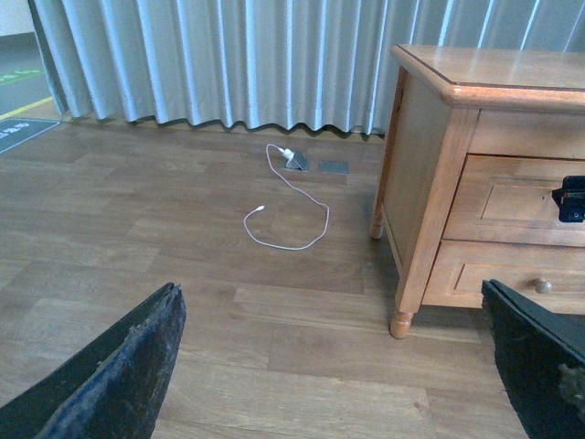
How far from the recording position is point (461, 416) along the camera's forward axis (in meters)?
0.625

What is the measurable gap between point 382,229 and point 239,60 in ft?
3.637

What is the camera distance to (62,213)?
1169 millimetres

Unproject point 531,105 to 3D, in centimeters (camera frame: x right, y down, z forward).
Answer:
(30.3, -15.0, 45.6)

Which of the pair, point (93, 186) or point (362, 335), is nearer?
point (362, 335)

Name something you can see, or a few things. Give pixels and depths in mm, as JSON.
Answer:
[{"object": "curtain", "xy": [228, 55], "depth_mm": 1670}]

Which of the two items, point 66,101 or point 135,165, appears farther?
point 66,101

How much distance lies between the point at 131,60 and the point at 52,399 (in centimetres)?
195.5

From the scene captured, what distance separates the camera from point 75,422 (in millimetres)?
63

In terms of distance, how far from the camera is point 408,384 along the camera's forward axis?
0.677 m

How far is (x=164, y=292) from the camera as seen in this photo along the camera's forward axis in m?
0.092

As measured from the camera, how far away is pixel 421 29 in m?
1.569

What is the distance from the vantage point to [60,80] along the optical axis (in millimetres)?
1765

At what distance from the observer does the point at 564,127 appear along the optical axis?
19.00 inches

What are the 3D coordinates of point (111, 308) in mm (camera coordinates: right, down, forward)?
(-415, 194, 829)

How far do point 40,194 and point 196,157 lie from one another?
600 millimetres

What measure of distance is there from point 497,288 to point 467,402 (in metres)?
0.680

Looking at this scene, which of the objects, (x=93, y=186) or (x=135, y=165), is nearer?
(x=93, y=186)
